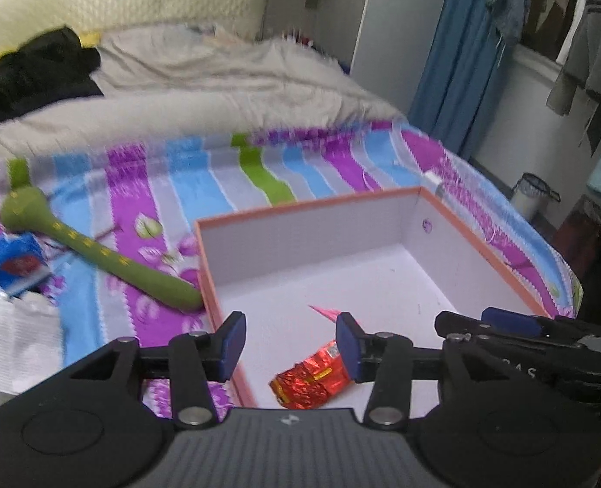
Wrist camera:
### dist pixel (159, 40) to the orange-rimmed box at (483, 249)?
About 1092 millimetres.

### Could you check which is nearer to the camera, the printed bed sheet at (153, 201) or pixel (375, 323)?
Pixel (375, 323).

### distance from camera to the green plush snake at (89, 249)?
The camera is 405 millimetres from the green plush snake at (89, 249).

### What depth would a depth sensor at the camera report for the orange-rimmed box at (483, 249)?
I'd estimate 382 millimetres.

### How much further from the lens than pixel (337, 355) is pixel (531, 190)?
Something like 1292 millimetres.

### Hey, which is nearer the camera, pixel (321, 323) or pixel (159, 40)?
Pixel (321, 323) is the nearer one.

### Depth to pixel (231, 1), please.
1497 millimetres or so.

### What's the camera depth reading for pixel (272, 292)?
The depth is 440 millimetres.

